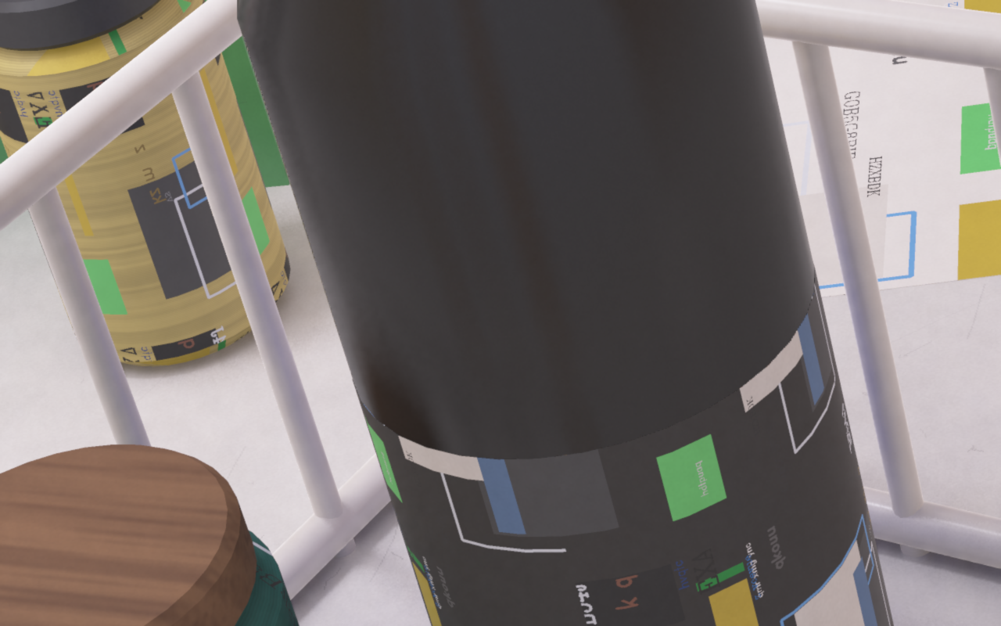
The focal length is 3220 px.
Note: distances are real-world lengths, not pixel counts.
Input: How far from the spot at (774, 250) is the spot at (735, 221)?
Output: around 1.5 cm
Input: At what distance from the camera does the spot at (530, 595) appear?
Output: around 58.2 cm
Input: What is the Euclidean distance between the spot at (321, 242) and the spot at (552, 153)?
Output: around 5.5 cm
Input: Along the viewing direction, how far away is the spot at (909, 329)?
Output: around 84.1 cm
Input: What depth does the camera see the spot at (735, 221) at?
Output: around 55.2 cm
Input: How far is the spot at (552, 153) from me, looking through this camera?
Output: around 52.8 cm
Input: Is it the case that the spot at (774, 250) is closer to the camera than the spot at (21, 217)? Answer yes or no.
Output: yes
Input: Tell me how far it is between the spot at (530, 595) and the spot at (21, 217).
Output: around 45.9 cm
